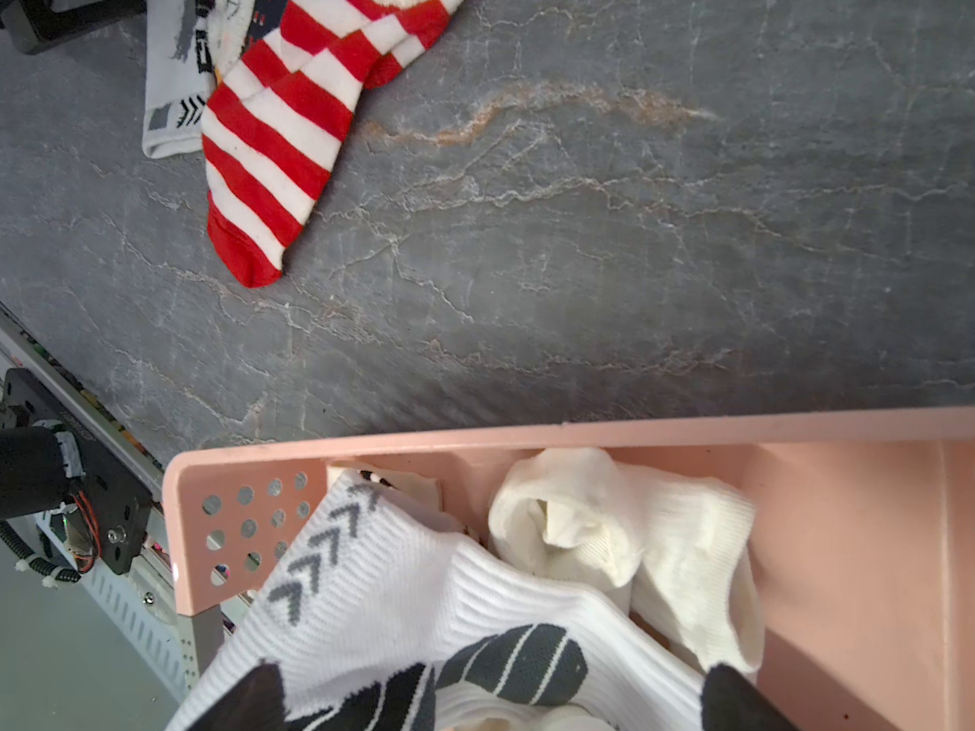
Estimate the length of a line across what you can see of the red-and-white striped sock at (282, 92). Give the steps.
Actual size ~ 6.7 cm
Edges: (237, 63), (346, 135)
Size in the image = sqrt((346 - 237)**2 + (135 - 63)**2) = 131 px
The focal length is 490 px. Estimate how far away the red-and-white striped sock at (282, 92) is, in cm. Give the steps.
Depth = focal length * actual size / size in the image = 490 * 6.7 / 131 = 25.1 cm
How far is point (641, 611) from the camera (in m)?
0.19
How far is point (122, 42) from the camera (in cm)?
32.6
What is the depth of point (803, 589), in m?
0.18
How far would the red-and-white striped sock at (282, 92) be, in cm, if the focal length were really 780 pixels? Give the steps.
Depth = focal length * actual size / size in the image = 780 * 6.7 / 131 = 39.9 cm
